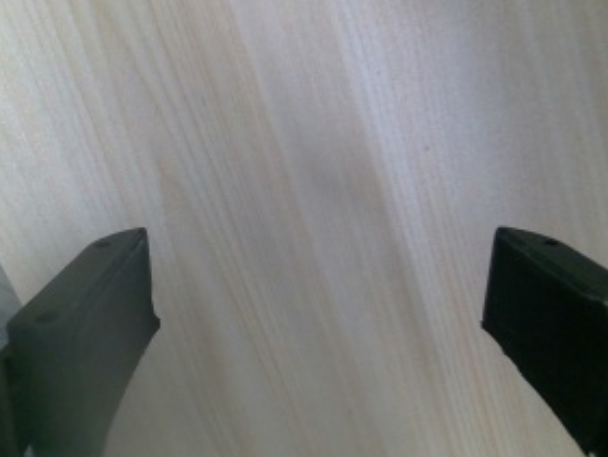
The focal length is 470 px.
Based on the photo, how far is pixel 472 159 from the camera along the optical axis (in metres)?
0.158

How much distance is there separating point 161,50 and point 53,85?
1.49 inches

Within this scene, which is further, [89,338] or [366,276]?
[366,276]

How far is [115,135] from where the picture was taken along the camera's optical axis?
153mm

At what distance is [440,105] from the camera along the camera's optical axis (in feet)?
0.502

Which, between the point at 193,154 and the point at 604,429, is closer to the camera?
the point at 604,429

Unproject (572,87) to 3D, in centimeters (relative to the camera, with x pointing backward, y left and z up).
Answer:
(-15.2, -8.5, 4.5)

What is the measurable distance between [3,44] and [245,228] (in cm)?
9.8

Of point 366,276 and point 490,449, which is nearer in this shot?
point 366,276

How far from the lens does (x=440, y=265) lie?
16.8cm

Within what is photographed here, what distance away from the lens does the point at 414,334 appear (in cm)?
17.6

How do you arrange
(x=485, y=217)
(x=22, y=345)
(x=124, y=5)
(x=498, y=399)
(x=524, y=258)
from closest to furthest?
1. (x=22, y=345)
2. (x=524, y=258)
3. (x=124, y=5)
4. (x=485, y=217)
5. (x=498, y=399)

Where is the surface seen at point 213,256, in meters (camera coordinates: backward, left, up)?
(-0.166, 0.032, -0.010)

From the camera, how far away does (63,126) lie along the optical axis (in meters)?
0.152

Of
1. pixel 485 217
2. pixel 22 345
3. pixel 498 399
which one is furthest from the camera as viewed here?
pixel 498 399

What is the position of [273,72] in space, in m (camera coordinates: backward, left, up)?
(-0.149, 0.010, 0.050)

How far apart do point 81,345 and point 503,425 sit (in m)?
0.174

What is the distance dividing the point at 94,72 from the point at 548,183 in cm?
15.3

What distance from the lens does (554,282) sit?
81 mm

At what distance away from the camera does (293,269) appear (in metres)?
0.168

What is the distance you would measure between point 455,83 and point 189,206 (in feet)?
0.315

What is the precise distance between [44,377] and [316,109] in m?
0.114

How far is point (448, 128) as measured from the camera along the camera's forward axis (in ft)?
0.509
